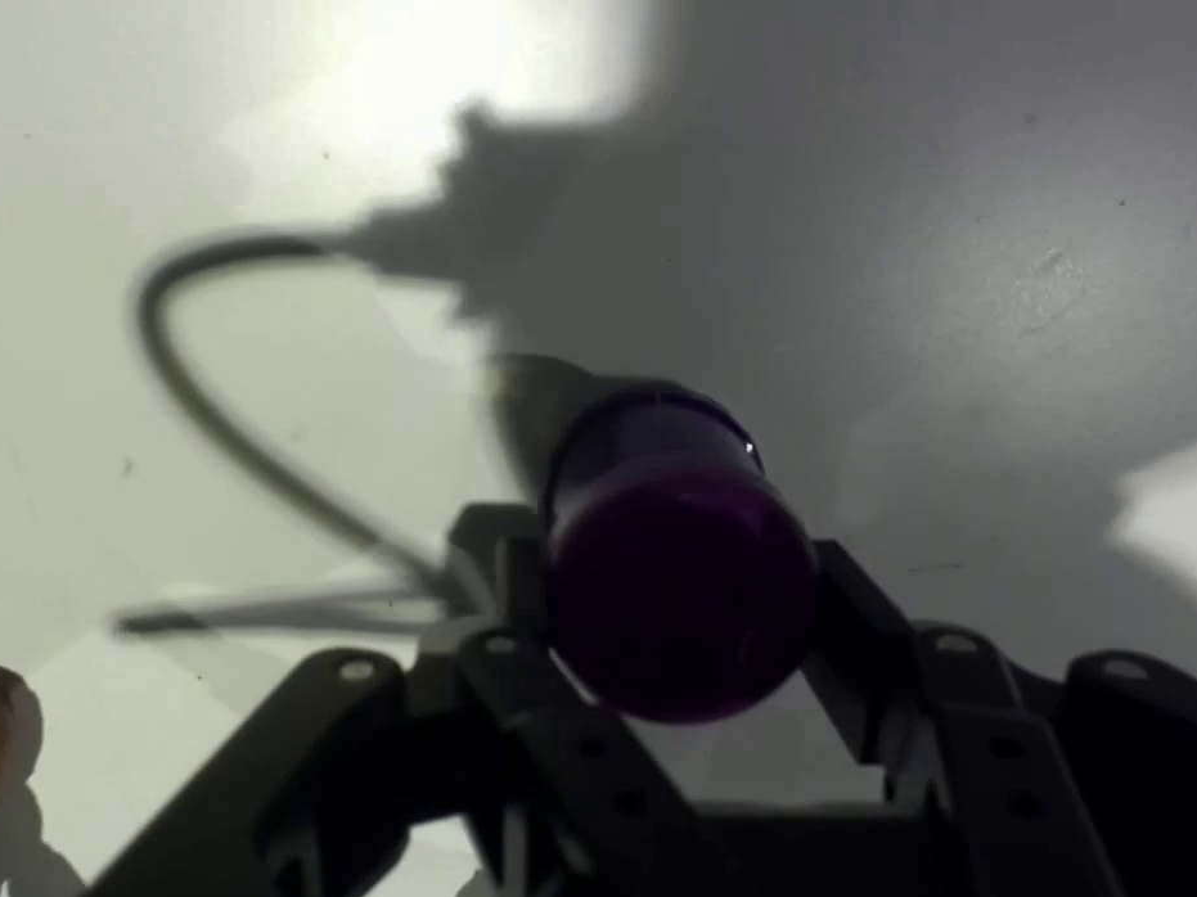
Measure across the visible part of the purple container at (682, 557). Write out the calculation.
Physical size ≈ 4.0 cm
Edge pixels: (548, 558), (811, 548)
Apparent size = sqrt((811 - 548)^2 + (558 - 548)^2) = 263 px
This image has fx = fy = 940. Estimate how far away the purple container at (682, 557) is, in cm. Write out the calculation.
Distance from the camera = focal length * physical size / apparent size = 940 * 4.0 / 263 = 14.3 cm
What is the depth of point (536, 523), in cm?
20.9
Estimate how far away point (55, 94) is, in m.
0.186
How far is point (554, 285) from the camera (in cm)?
19.2
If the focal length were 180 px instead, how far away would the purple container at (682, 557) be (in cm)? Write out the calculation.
Distance from the camera = focal length * physical size / apparent size = 180 * 4.0 / 263 = 2.7 cm
